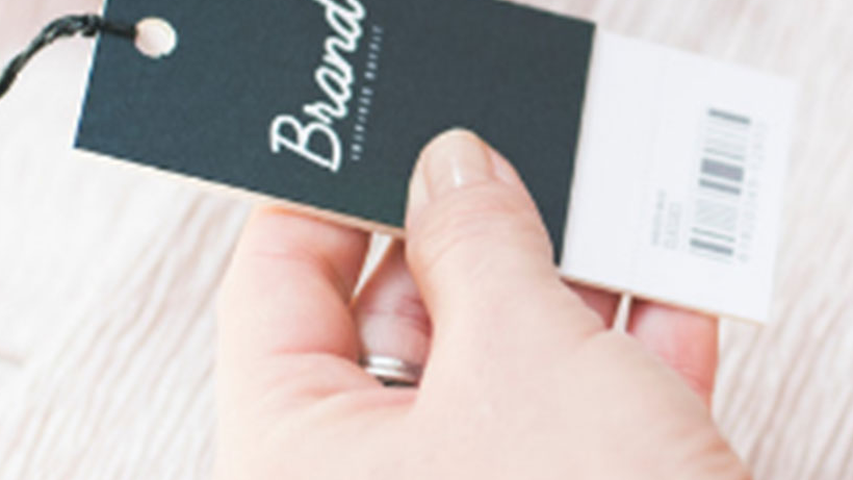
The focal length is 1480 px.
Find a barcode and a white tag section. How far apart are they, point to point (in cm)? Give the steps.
Barcode: pixel (721, 186), depth ≈ 29.3 cm
White tag section: pixel (678, 178), depth ≈ 29.2 cm
Offset across the image ≈ 0.9 cm
Depth offset = 29.3 - 29.2 = 0.1 cm
Straight-line distance = √(offset across the image² + depth offset²) = √(0.9² + 0.1²) = 0.9 cm
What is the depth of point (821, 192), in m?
0.351
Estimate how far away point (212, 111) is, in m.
0.270
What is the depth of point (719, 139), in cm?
29.7
